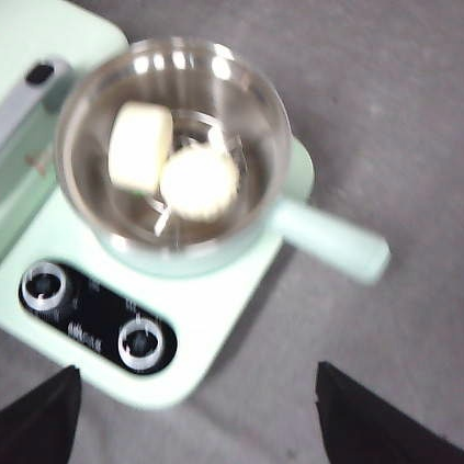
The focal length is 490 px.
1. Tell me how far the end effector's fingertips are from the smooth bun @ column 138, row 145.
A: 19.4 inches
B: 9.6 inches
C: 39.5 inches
B
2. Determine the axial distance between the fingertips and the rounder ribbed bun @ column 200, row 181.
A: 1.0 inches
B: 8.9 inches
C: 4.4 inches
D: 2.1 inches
B
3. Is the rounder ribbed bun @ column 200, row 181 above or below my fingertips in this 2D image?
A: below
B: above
B
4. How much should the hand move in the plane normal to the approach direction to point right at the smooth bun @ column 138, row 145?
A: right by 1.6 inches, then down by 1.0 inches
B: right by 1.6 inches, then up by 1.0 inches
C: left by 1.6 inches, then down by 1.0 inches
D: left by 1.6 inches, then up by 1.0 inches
D
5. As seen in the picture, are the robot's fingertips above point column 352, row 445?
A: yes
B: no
A
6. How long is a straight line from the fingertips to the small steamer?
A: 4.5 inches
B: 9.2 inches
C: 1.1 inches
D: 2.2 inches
B
